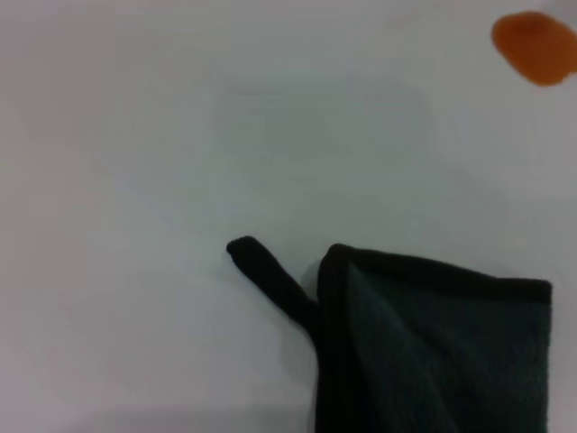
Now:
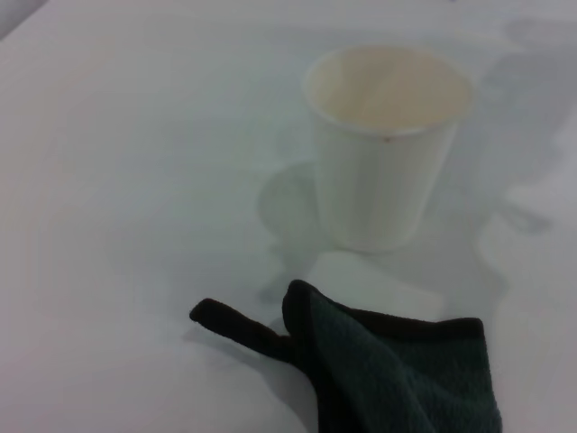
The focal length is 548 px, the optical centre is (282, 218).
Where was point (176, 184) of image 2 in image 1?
out of view
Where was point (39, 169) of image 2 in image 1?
out of view
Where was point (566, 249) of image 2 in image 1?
out of view
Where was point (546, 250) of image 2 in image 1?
out of view
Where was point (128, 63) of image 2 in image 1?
out of view
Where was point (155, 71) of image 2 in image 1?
out of view
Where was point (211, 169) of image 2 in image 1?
out of view
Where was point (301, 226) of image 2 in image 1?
out of view
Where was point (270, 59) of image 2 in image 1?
out of view
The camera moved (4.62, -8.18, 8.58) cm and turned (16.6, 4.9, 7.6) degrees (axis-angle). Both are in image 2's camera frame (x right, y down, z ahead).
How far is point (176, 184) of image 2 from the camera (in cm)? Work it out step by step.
Match in image 1: out of view, so can't triangulate
Depth ≈ 31.9 cm
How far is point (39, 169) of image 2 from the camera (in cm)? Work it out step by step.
Match in image 1: out of view, so can't triangulate
Depth ≈ 33.0 cm
